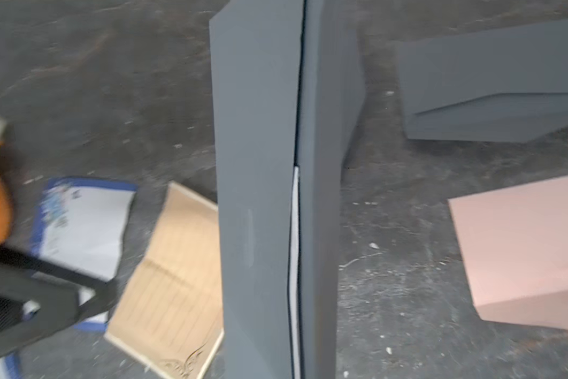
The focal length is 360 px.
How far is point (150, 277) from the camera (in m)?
0.415
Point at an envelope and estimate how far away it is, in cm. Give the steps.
Location: (508, 84)
Edges: (490, 30), (506, 141)
Apparent size = sqrt((506 - 490)^2 + (141 - 30)^2) = 112 px
Actual size: about 13.4 cm
Distance = focal length * actual size / apparent size = 360 * 13.4 / 112 = 43.1 cm
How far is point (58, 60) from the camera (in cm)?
49.0
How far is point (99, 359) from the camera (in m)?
0.403
